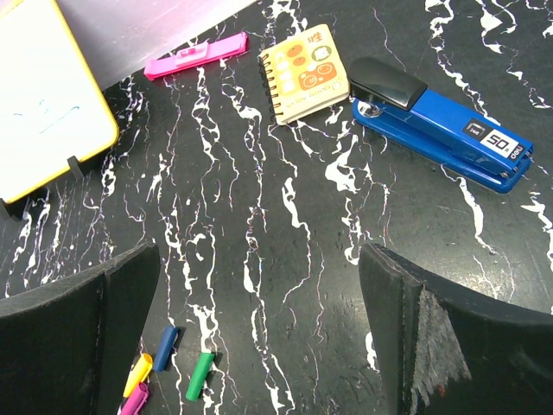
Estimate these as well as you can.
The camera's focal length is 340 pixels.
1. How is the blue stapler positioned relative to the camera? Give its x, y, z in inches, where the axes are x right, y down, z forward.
(3.5, -3.2, 10.1)
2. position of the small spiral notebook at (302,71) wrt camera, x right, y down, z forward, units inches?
(1.1, -5.8, 14.1)
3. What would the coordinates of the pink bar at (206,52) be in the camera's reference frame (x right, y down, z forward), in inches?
(-3.6, -8.1, 17.3)
